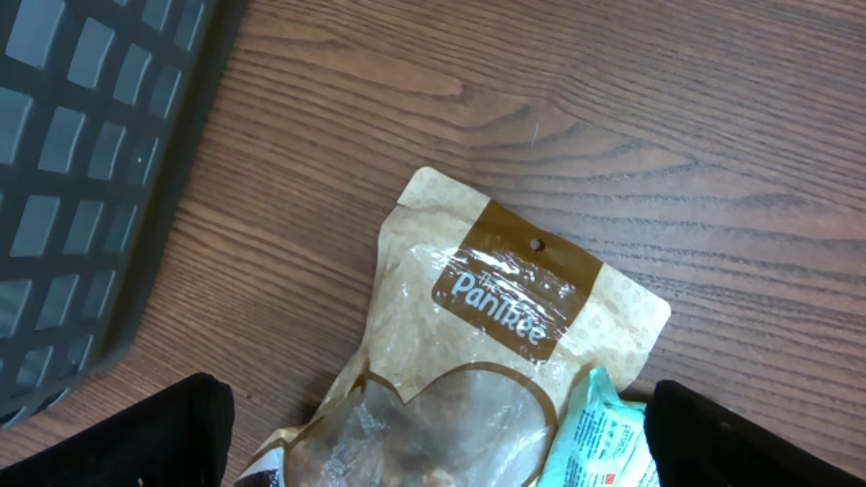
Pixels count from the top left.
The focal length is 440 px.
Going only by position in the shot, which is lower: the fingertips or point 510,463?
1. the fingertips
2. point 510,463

2

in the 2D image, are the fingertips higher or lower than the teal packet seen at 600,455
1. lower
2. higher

2

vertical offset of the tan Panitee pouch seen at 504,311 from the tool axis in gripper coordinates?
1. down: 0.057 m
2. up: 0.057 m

1

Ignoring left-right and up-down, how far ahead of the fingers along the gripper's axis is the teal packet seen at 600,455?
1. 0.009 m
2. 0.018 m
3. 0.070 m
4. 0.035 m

3

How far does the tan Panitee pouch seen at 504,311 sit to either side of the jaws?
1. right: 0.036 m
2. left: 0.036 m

1

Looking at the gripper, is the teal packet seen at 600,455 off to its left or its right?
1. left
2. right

2

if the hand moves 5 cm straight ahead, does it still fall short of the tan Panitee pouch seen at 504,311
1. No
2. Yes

2

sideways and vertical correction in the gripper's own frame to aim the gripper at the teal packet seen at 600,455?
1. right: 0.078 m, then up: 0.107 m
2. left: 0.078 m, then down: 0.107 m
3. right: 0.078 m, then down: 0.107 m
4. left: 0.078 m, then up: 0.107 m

3

